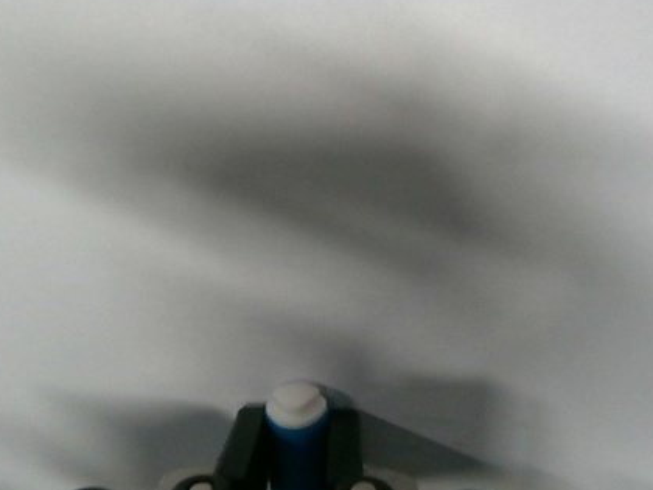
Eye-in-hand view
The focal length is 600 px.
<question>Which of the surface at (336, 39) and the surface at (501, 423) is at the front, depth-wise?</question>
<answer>The surface at (336, 39).</answer>
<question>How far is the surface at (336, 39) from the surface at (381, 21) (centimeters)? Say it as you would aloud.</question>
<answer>One centimetre.</answer>
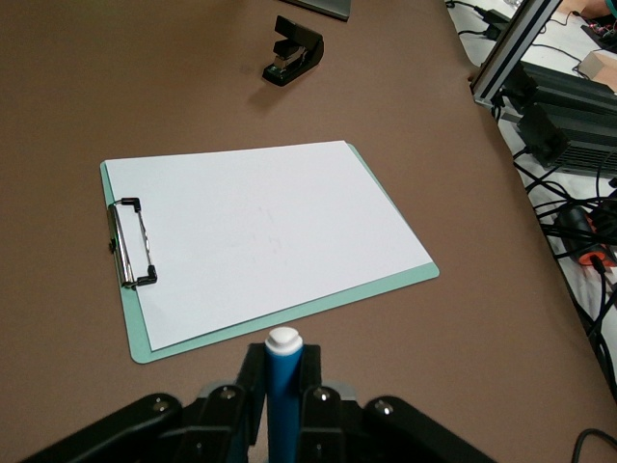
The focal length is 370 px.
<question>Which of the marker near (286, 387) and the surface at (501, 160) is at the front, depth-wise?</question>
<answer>The marker near (286, 387).</answer>
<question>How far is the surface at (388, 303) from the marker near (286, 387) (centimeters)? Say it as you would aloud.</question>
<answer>Twenty-three centimetres.</answer>
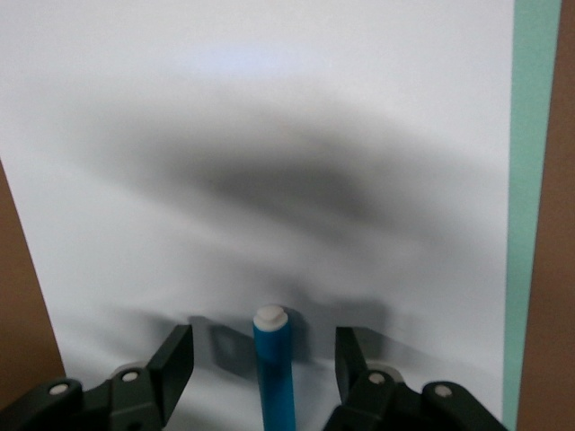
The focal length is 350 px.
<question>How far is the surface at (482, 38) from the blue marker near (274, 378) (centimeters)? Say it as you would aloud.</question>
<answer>Sixteen centimetres.</answer>
